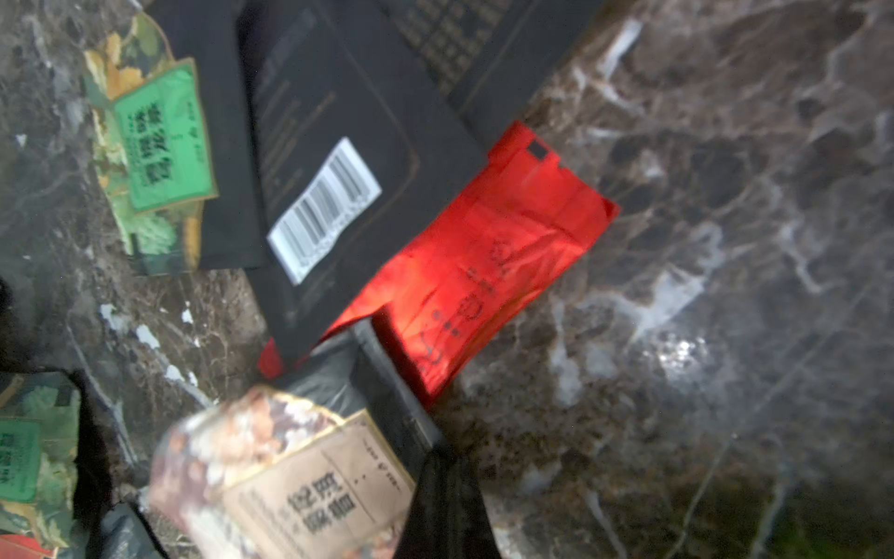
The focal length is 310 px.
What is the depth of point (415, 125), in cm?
7.5
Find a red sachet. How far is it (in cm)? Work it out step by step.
Position in the image: (526, 220)
Opposite edges: (426, 229), (518, 312)
Size in pixels = sqrt((518 - 426)**2 + (312 - 229)**2) = 124 px
Actual size ~ 2.9 cm
Distance from the camera = focal length * actual size / size in pixels = 310 * 2.9 / 124 = 7.2 cm
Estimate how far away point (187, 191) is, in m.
0.104
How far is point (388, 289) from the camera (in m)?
0.081
